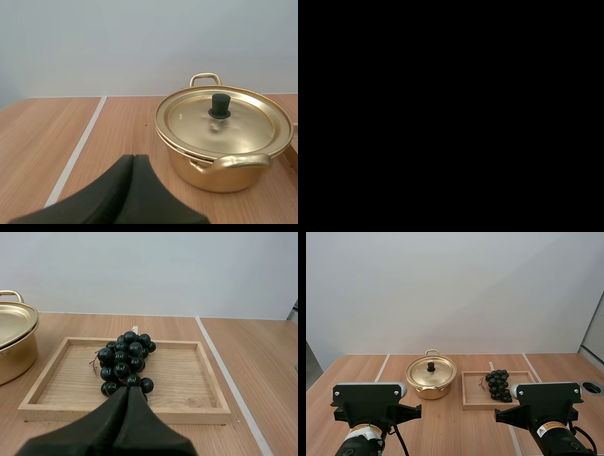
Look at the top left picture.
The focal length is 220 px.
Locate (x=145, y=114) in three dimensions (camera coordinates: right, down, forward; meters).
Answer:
(-0.007, 0.005, 0.429)

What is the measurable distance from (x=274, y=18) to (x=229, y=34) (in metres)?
0.09

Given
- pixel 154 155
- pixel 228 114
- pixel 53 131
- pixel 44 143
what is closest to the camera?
pixel 228 114

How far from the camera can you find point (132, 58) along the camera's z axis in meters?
0.45

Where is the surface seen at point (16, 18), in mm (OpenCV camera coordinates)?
(-256, -181, 425)

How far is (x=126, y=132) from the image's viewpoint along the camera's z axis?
382 millimetres

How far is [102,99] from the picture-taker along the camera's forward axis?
0.49 m

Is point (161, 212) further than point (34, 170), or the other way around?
point (34, 170)

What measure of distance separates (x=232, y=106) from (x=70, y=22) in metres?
0.34

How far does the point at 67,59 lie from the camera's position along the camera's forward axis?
0.46 meters

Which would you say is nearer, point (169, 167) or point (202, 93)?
point (169, 167)

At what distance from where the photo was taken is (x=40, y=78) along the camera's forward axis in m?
0.49

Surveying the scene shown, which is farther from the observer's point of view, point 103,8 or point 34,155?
point 103,8

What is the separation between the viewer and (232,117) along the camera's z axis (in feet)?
0.87

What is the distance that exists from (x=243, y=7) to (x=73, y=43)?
0.34 m

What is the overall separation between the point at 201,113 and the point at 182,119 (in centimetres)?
2.6

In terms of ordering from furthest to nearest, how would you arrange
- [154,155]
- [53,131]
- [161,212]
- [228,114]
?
[53,131] > [154,155] > [228,114] > [161,212]

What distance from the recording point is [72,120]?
42.6 centimetres

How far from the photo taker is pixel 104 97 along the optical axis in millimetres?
503

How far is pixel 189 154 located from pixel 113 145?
0.532ft

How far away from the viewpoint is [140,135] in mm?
371

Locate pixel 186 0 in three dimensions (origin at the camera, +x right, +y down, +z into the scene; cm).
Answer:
(6.9, -20.3, 38.6)

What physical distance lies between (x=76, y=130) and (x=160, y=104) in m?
0.18
